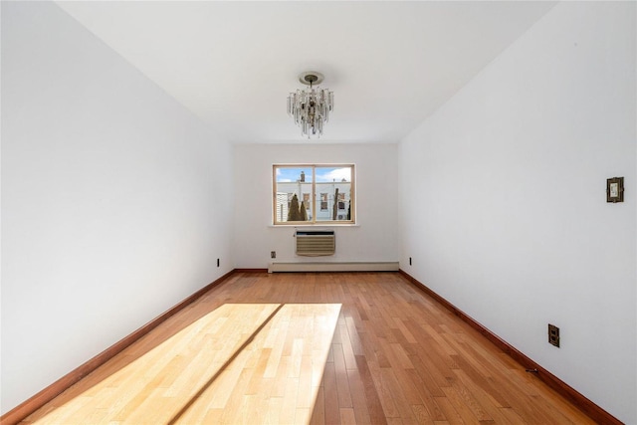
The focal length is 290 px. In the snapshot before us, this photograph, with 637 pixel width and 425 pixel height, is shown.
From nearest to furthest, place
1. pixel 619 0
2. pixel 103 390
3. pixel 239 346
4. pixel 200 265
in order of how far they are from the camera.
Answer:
pixel 619 0 < pixel 103 390 < pixel 239 346 < pixel 200 265

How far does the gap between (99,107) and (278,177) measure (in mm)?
3475

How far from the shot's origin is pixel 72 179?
6.13 feet

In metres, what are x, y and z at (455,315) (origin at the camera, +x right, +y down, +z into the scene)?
(1.40, 1.05, 3.03)

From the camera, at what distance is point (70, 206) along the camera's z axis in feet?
6.08

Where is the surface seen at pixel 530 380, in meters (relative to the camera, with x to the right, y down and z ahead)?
(1.32, 1.05, 1.84)

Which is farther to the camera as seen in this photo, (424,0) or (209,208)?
(209,208)

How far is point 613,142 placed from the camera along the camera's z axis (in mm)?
1424

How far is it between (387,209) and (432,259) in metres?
1.74

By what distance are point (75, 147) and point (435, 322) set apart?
3210 mm

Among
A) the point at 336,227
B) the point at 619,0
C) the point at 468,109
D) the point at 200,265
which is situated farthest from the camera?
the point at 336,227

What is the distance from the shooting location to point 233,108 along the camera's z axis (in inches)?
137

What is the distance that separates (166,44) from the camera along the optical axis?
2.14 meters

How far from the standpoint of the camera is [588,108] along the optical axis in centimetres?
155

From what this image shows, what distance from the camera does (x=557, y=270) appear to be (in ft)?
5.77

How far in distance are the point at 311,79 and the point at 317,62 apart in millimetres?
253

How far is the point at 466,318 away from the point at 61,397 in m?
3.09

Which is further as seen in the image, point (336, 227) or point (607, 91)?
point (336, 227)

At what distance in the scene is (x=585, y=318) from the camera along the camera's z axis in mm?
1571

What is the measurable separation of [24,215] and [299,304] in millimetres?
2542

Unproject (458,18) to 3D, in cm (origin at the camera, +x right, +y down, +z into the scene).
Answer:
(88, -123, 186)

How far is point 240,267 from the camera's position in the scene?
532 cm

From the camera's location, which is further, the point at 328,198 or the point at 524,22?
the point at 328,198
